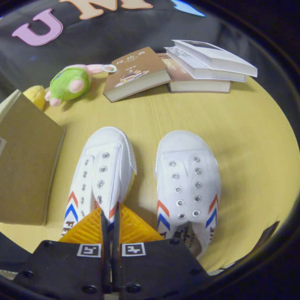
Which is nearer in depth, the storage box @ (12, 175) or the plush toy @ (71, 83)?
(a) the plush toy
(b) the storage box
(b)
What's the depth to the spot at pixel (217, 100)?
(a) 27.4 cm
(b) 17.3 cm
(a)
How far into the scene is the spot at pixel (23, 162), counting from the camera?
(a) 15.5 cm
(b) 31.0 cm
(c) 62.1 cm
(a)
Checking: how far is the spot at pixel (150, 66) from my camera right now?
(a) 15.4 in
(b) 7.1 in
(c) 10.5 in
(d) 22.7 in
(c)
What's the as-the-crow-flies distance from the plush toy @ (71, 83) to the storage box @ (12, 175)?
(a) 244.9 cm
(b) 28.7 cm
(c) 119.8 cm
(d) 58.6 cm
(b)
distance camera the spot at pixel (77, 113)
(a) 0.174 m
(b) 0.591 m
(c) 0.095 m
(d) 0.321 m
(d)
